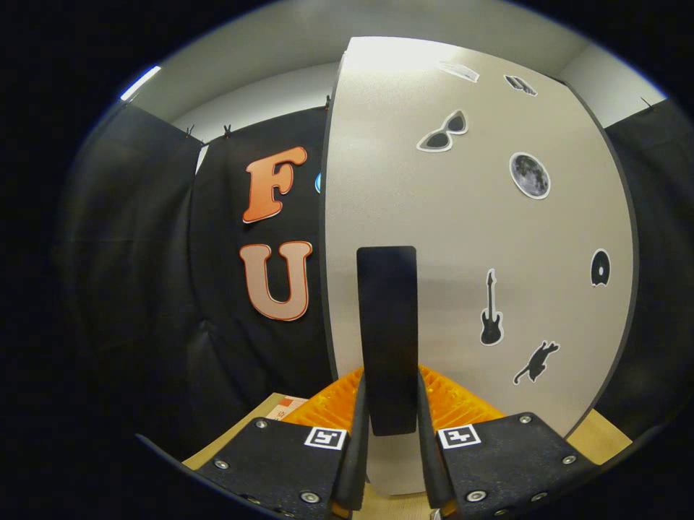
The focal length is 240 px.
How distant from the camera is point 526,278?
0.152 meters

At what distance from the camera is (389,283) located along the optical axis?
0.415 feet

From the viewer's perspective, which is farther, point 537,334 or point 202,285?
point 202,285

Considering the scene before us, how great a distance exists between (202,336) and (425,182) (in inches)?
42.68

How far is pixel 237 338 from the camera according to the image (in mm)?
886

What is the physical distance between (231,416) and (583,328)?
129.0cm

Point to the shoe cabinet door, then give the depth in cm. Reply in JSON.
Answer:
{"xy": [474, 238], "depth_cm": 16.0}

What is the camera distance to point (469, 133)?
159 millimetres

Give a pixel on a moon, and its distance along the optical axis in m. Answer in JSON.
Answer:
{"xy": [530, 175], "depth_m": 0.150}

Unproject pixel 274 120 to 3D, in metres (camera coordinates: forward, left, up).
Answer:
(0.876, 0.372, 0.725)

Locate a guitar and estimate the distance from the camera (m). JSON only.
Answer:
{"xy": [489, 315], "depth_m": 0.157}

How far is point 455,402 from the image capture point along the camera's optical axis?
87mm

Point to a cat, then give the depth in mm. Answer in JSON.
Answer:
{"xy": [536, 360], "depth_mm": 146}

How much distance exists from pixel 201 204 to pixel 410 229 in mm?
1105

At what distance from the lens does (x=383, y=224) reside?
16.8 centimetres

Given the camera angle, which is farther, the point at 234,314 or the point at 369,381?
the point at 234,314

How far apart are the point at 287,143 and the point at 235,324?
2.839 ft

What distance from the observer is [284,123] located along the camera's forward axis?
2.808ft

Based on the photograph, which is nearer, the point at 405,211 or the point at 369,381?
the point at 369,381

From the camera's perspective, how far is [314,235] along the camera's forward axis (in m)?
0.769

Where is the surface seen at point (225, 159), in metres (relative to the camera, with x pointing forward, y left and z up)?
(0.927, 0.606, 0.539)

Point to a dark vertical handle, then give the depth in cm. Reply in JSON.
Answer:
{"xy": [387, 332], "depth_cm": 12.5}
